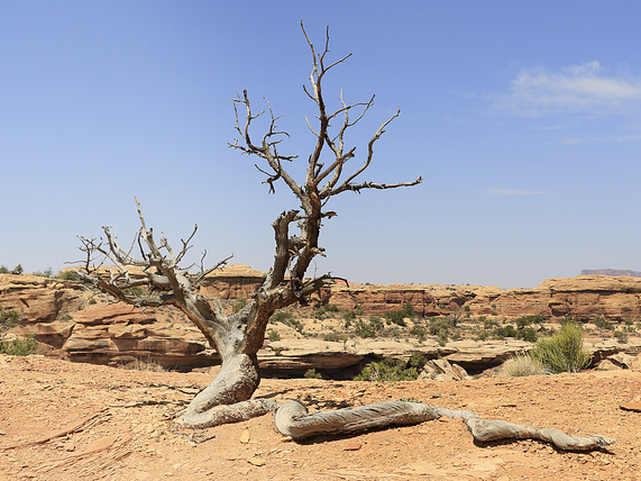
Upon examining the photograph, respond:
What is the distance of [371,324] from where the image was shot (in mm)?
40805

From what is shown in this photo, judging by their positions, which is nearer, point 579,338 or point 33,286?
point 579,338

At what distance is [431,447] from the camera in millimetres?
4893

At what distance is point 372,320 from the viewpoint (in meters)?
42.6

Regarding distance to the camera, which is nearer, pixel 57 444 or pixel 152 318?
pixel 57 444

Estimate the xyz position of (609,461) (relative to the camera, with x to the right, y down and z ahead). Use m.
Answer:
(2.55, 1.95, 4.16)

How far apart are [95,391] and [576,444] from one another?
7.73 metres

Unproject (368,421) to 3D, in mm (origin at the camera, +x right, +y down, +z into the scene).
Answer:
(554, 2084, 5413)

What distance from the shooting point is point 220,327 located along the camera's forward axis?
345 inches

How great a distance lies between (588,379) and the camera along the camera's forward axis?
757 centimetres

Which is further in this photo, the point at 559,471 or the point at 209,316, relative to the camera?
the point at 209,316

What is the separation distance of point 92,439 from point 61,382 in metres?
3.22

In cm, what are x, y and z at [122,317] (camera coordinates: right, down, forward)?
(-953, 372, 2274)

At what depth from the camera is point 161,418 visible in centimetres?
713

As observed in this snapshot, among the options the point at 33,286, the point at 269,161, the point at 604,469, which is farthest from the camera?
the point at 33,286

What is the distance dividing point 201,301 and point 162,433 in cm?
264

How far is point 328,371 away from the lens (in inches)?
867

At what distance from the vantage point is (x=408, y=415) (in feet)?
18.0

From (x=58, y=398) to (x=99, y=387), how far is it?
1425mm

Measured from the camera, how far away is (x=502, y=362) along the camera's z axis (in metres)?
22.0

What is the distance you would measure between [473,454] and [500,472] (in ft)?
1.55

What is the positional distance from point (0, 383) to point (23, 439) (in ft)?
8.03

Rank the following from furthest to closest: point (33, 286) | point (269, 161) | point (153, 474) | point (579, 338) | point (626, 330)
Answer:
point (626, 330)
point (33, 286)
point (579, 338)
point (269, 161)
point (153, 474)
